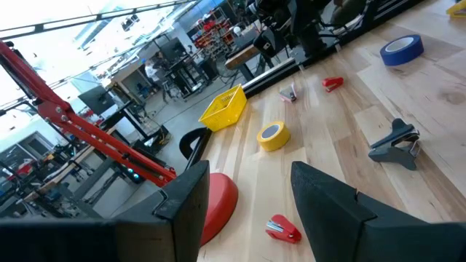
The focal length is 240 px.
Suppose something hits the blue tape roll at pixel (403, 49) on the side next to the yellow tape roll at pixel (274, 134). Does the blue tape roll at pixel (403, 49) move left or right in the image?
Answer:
right
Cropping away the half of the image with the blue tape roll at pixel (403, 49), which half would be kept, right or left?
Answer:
left
